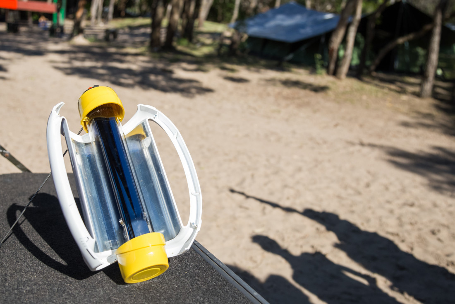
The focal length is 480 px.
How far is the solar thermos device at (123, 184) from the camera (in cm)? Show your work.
Edges: (98, 85), (98, 270)
Physical size ~ 35.1 cm
Size in the image = 270 - 85 = 185 px
Distance = focal length * physical size / size in the image = 480 * 35.1 / 185 = 91.1 cm
